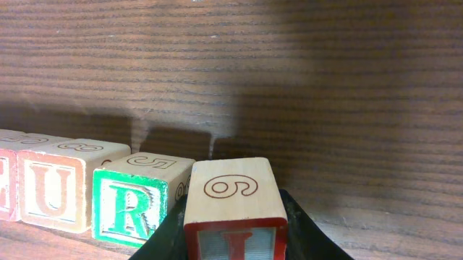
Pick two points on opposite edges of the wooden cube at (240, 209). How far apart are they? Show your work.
Real span ≈ 3.0 cm
Endpoints: (186, 209), (283, 209)
Span in the image = 283 - 186 = 97 px
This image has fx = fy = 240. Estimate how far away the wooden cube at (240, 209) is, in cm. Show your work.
Depth = focal length × real span / span in the image = 240 × 3.0 / 97 = 7.4 cm
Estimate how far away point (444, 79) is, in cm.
8.8
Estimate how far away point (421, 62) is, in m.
0.09
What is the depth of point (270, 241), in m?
0.07
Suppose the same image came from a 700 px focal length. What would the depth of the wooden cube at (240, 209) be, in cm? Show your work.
Depth = focal length × real span / span in the image = 700 × 3.0 / 97 = 21.6 cm
